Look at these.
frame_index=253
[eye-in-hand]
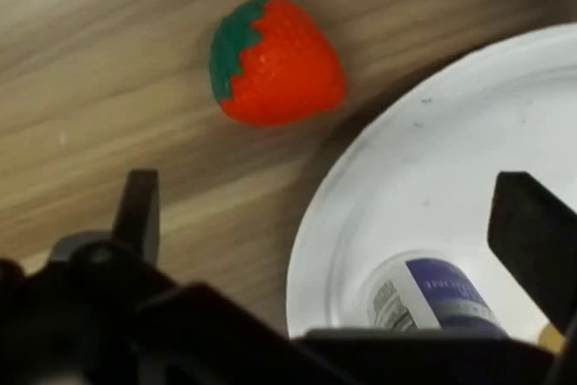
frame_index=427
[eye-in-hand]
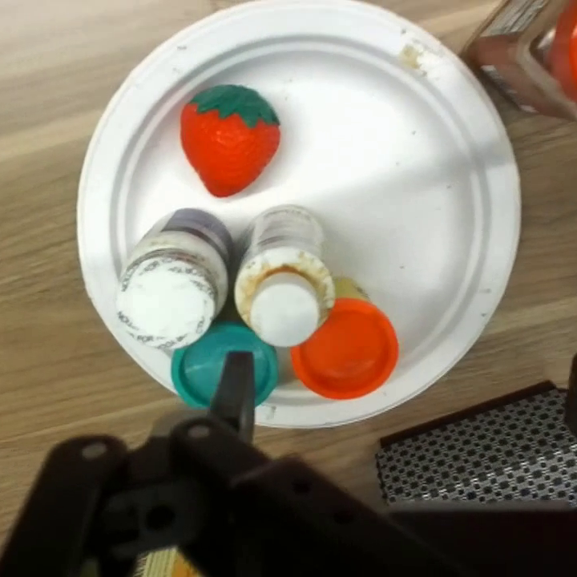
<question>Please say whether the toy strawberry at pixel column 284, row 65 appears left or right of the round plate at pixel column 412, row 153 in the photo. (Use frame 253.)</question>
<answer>Left</answer>
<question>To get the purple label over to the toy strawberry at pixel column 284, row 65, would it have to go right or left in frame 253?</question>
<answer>Left</answer>
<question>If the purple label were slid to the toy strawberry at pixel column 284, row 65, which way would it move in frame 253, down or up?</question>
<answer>Up</answer>
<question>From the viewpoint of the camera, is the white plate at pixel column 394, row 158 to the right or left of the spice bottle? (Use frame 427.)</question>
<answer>Right</answer>
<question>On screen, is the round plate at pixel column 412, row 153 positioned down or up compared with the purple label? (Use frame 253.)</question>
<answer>Up</answer>
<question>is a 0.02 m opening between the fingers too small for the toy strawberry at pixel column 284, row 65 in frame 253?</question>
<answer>Yes</answer>
